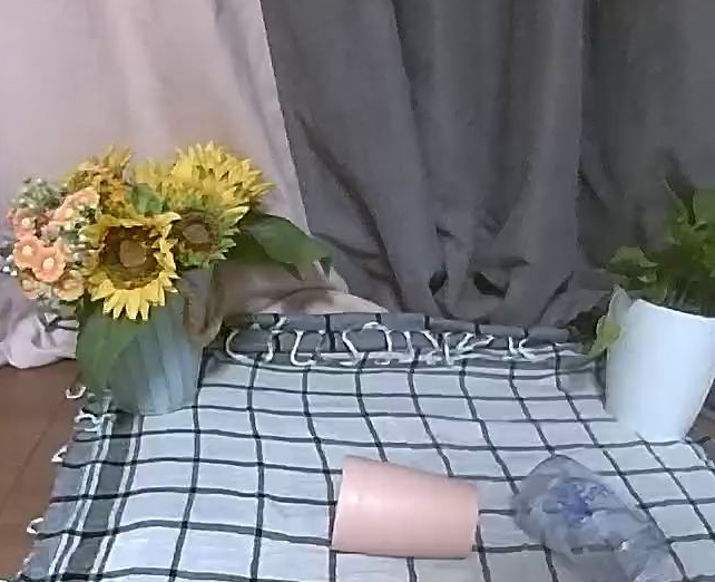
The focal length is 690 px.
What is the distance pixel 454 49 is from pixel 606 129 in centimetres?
21.2

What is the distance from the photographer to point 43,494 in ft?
1.816

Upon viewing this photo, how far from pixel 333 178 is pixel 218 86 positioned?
181 millimetres

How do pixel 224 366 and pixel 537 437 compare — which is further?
pixel 224 366

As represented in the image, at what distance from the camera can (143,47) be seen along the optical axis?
0.703 metres

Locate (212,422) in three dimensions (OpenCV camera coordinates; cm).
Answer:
(-15.0, 13.3, 68.5)

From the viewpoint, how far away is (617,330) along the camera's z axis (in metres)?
0.670

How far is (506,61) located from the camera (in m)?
0.740

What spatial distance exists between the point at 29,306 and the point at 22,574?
17.24 inches

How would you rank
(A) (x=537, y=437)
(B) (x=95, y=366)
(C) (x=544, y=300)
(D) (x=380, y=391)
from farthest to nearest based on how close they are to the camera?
(C) (x=544, y=300) → (D) (x=380, y=391) → (A) (x=537, y=437) → (B) (x=95, y=366)

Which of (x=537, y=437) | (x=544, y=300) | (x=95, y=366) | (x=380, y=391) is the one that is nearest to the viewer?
(x=95, y=366)

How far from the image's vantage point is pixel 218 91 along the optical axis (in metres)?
0.720

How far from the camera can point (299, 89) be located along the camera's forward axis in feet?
2.532

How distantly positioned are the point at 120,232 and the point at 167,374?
0.602ft

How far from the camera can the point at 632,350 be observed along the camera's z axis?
0.687 metres

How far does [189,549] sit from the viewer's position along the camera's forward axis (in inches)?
19.32

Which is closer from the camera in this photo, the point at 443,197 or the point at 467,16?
the point at 467,16

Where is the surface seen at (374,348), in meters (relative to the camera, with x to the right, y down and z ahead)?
(0.021, 0.069, 0.826)

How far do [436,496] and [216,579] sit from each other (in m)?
0.174

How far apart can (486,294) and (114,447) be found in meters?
0.479

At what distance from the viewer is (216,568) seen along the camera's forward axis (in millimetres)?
473

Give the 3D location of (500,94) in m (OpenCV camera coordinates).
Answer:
(0.164, -0.229, 0.753)

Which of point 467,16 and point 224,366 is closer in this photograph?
point 467,16
